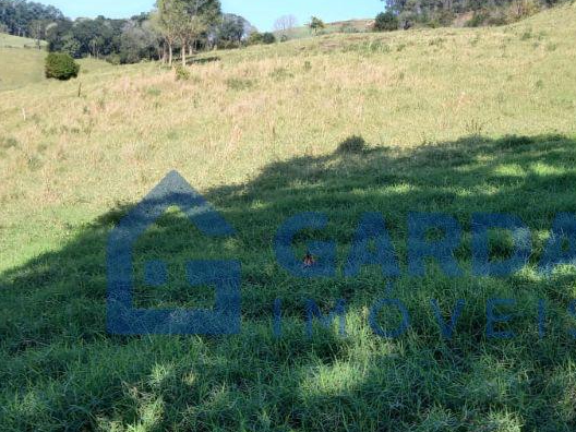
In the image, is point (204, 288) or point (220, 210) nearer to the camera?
point (204, 288)

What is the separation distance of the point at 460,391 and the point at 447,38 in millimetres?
28885

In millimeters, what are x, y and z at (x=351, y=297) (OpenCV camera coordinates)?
(475, 599, 4102)

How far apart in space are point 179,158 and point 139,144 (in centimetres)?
229

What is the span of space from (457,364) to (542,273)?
4.49 feet

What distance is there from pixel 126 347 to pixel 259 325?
33.8 inches

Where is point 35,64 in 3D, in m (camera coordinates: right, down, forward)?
(-30.64, -18.36, 75.20)

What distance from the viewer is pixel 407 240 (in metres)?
5.33

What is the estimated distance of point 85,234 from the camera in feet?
26.6

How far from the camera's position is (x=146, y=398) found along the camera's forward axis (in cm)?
299

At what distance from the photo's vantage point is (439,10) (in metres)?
80.0

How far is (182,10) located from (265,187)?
133ft

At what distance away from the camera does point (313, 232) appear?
612cm

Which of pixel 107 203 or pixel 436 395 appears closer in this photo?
pixel 436 395

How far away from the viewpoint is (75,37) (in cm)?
8231

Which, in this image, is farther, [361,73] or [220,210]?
[361,73]

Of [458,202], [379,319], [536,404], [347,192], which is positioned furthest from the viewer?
[347,192]

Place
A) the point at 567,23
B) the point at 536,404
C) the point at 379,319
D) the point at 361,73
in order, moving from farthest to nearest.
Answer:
the point at 567,23 > the point at 361,73 > the point at 379,319 > the point at 536,404

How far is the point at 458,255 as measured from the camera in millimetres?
4700

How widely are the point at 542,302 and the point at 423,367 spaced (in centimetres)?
100

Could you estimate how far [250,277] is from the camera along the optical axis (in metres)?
4.83

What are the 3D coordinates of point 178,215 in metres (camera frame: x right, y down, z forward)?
(-1.54, 0.01, 8.38)

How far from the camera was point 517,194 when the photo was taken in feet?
20.9
